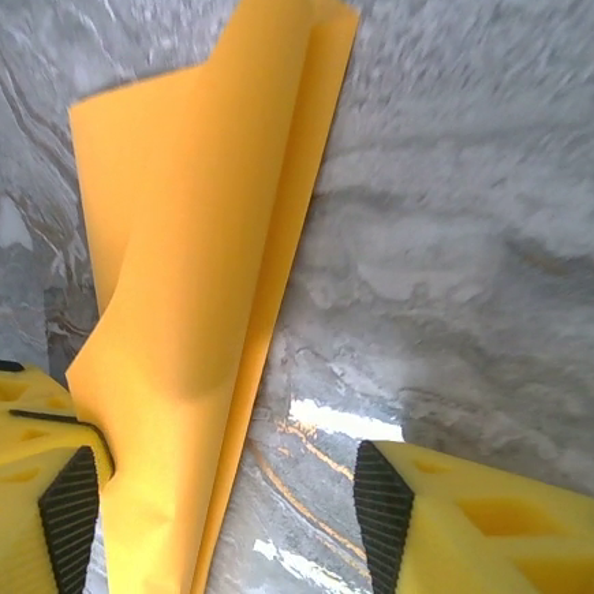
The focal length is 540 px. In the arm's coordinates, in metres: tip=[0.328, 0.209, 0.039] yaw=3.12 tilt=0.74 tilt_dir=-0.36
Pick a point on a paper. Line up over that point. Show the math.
Paper: at (193, 281)
Going straight down, the gripper lands at: (306, 413)
Offset right in the picture ~ -0.012 m
Offset up in the picture ~ 0.031 m
Picture right, in the arm's axes = (cos(yaw), sin(yaw)) = (cos(3.12), sin(3.12)) = (-1.000, 0.022)
Picture up, in the arm's axes = (-sin(yaw), cos(yaw)) = (-0.022, -1.000)
Move = offset right * picture right + offset up * picture up = -0.012 * (-1.000, 0.022) + 0.031 * (-0.022, -1.000) = (0.011, -0.031) m
Goal = tip + move = (0.328, 0.209) + (0.011, -0.031) = (0.339, 0.178) m
Length of the move = sqrt(0.011**2 + (-0.031)**2) = 0.033 m
Lined up before moving (within 0.02 m)? 0.033 >= 0.02, so no
